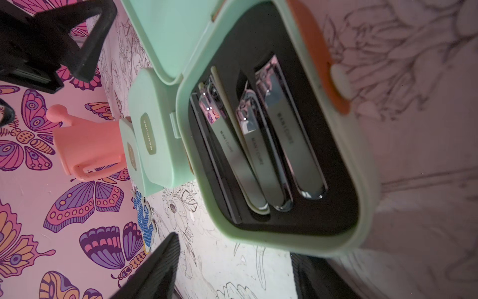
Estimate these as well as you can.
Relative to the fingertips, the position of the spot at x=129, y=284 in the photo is lower.
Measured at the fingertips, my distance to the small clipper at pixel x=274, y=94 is 8 centimeters.
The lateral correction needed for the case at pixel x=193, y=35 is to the left.
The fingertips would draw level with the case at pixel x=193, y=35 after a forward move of 6 centimeters.
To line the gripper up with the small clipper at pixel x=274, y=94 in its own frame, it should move 2 centimeters to the right and 7 centimeters up.
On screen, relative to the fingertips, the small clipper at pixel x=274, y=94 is higher.
